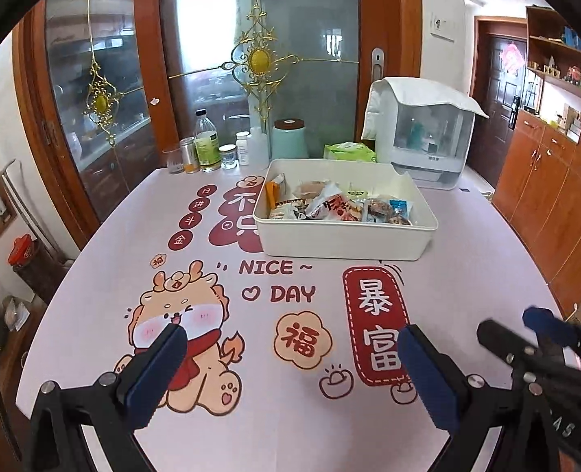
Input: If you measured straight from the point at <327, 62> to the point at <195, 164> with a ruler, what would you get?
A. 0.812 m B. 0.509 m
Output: B
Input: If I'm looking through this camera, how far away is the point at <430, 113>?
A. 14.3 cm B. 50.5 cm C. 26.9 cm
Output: B
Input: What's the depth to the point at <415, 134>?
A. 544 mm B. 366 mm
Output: A
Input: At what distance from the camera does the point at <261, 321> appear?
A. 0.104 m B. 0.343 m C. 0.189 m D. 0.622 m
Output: B
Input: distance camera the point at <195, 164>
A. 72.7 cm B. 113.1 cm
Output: A
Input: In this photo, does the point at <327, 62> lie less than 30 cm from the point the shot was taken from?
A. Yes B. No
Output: B
